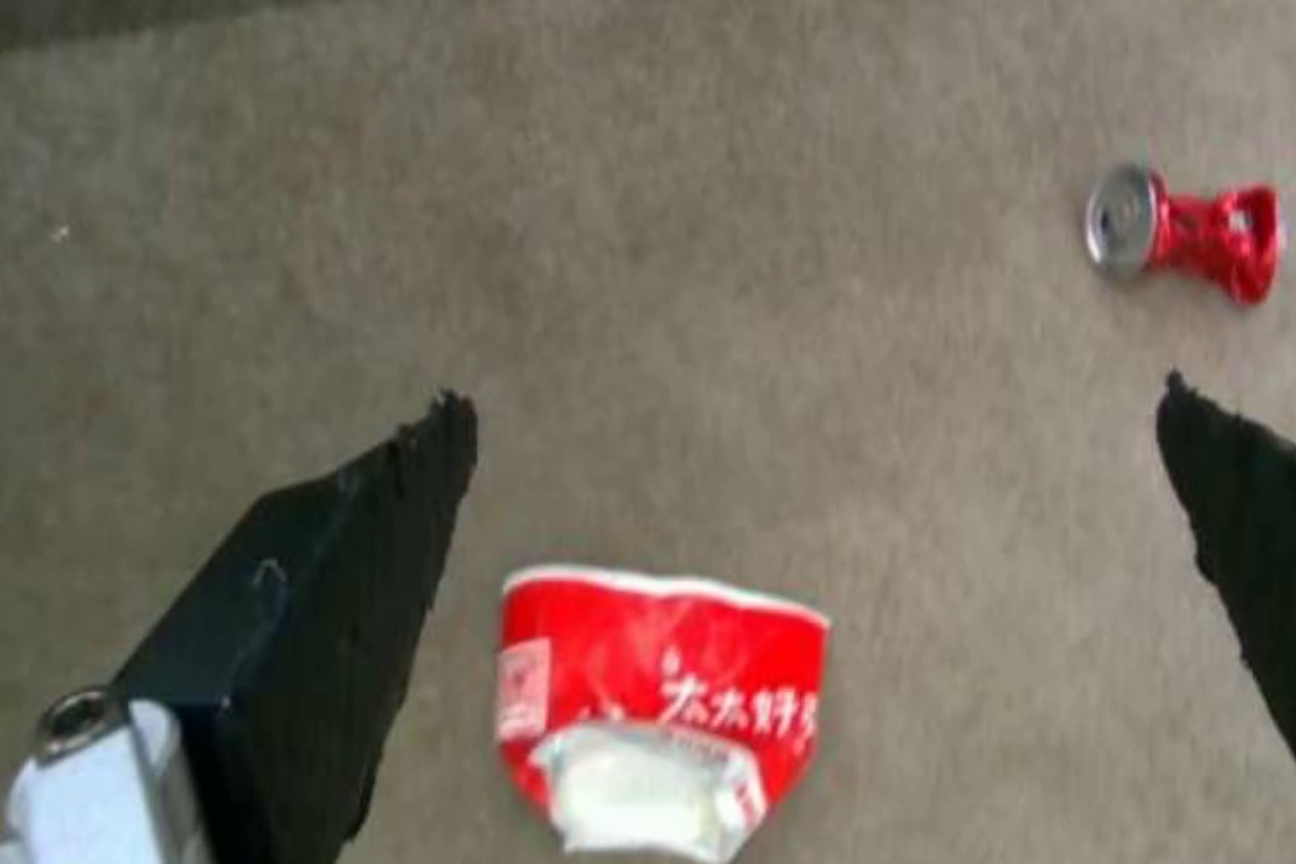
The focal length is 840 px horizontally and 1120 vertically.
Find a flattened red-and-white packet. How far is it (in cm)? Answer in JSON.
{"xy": [658, 733], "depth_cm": 37.3}
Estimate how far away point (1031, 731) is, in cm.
43.3
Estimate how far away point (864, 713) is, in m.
0.424
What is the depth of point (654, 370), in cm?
46.6
